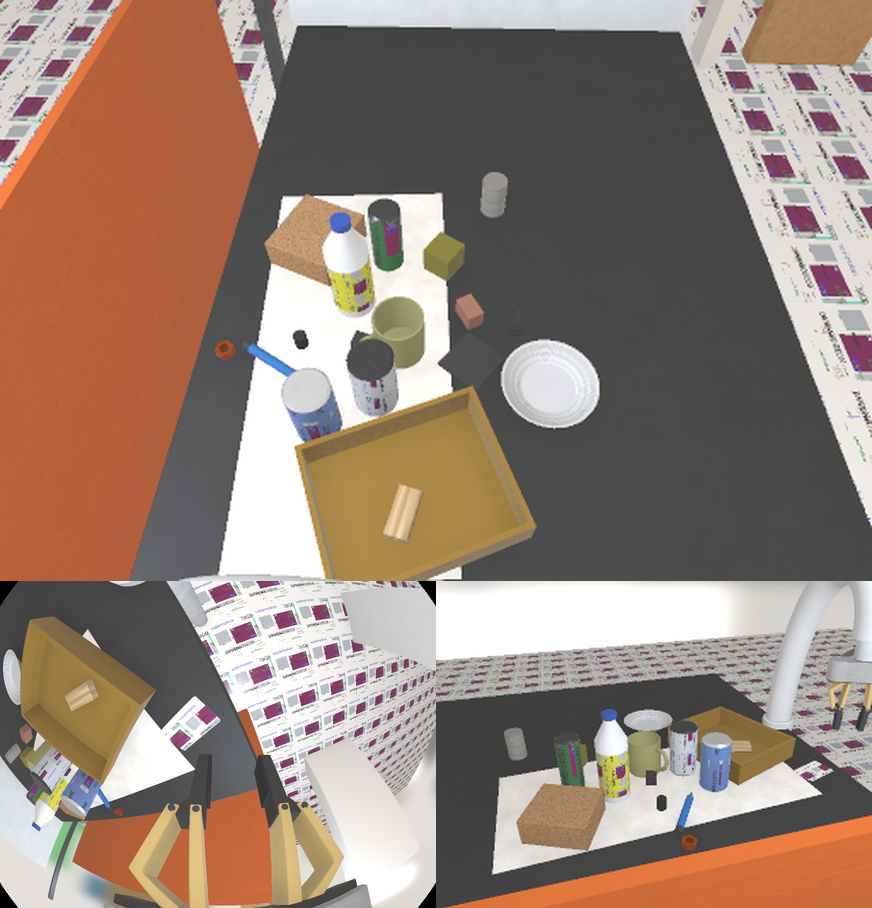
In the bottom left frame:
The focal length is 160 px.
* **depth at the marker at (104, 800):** 36.8 cm
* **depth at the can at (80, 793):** 21.4 cm
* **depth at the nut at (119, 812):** 40.8 cm
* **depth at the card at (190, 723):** 24.0 cm
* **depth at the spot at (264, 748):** 129.9 cm
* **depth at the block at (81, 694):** 18.0 cm
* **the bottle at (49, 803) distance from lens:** 24.7 cm
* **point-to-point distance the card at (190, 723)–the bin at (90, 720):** 19.1 cm
